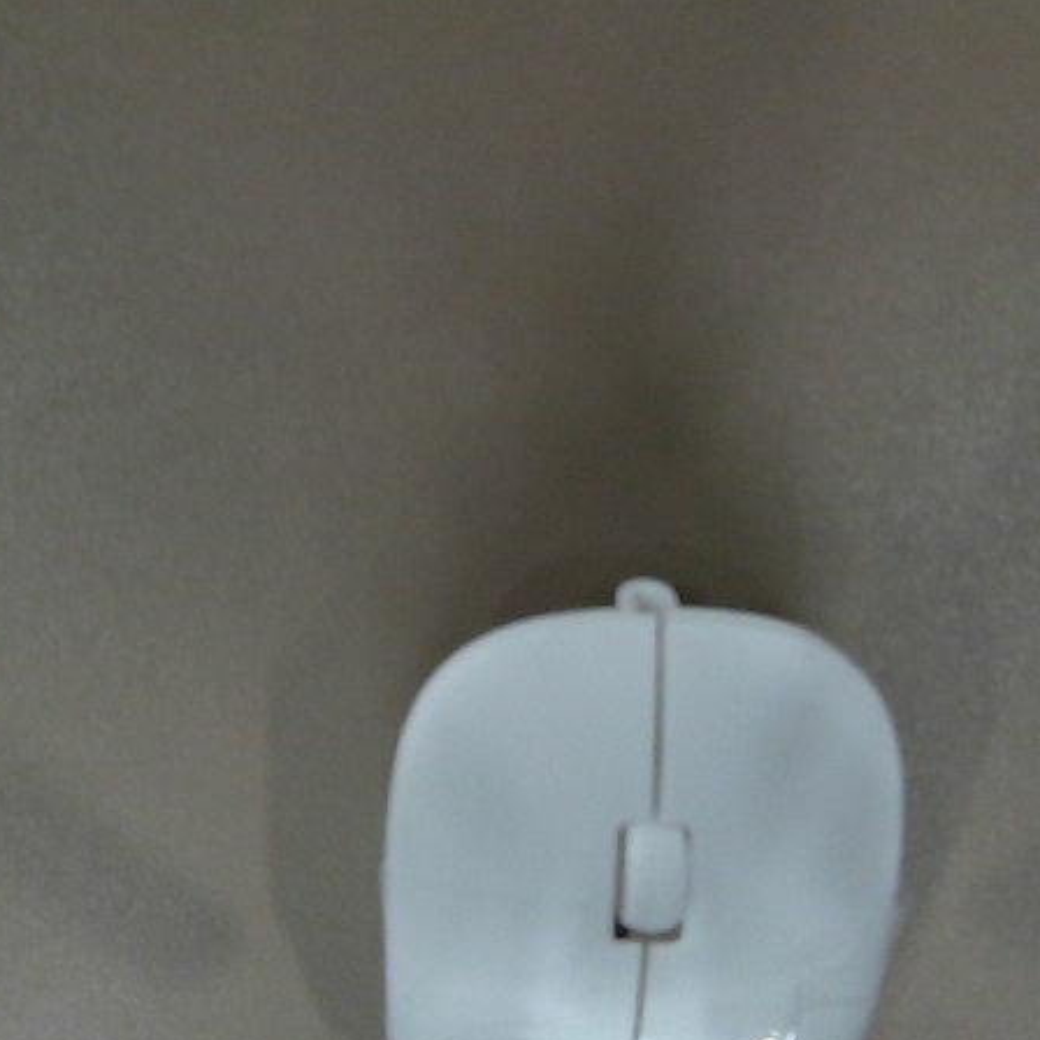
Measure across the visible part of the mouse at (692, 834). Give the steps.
True span ≈ 5.8 cm
Opposite edges: (386, 834), (901, 834)
Span in the image = 901 - 386 = 515 px
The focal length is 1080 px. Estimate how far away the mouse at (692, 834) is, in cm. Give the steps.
Distance = focal length · true span / span in the image = 1080 · 5.8 / 515 = 12.2 cm
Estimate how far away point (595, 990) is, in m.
0.12
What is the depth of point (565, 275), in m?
0.10
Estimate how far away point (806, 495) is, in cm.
11.6
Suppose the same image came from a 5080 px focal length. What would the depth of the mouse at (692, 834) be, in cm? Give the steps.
Distance = focal length · true span / span in the image = 5080 · 5.8 / 515 = 57.2 cm
